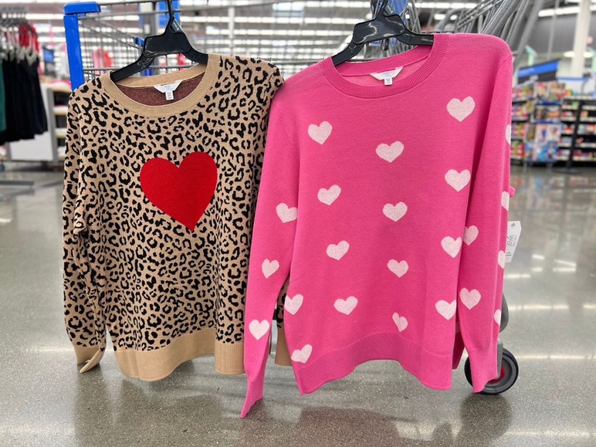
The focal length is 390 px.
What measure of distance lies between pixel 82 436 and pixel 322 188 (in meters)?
0.87

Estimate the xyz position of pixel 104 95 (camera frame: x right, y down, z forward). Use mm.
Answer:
(-439, -291, 890)

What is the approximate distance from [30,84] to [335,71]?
4.29 meters

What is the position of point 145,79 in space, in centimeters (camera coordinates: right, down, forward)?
(-36, -34, 93)

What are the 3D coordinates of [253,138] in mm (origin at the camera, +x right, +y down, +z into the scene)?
(-102, -195, 903)

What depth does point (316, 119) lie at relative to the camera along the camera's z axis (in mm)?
855

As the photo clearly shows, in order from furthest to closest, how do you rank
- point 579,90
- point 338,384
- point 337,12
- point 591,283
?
point 579,90, point 337,12, point 591,283, point 338,384

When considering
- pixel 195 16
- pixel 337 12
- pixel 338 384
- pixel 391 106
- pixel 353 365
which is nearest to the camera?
pixel 391 106

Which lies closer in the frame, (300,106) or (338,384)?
(300,106)

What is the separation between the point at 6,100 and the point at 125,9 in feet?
5.40

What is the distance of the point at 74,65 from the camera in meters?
1.11

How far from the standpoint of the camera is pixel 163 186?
0.95 metres

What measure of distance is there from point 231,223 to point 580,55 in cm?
1143

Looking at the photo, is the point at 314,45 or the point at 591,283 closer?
the point at 591,283

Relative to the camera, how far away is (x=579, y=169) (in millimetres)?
7617

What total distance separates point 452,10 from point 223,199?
108 centimetres

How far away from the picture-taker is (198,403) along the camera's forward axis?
1.12 meters

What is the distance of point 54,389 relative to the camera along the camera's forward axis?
1169mm

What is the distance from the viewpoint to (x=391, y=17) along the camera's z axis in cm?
84

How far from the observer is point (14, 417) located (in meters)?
1.06

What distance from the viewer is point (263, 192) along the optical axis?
89cm

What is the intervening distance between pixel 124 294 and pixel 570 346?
154cm

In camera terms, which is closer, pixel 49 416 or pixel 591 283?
pixel 49 416
